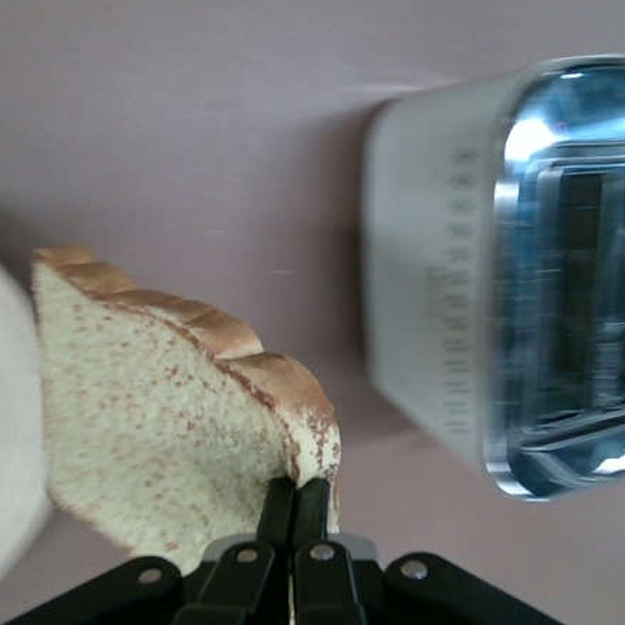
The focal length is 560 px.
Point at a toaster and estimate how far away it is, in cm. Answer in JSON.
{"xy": [542, 214], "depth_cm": 27.5}
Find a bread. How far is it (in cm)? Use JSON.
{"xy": [174, 417], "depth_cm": 17.7}
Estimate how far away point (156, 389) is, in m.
0.18
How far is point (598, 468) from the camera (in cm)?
33.5
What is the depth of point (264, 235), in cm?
40.8
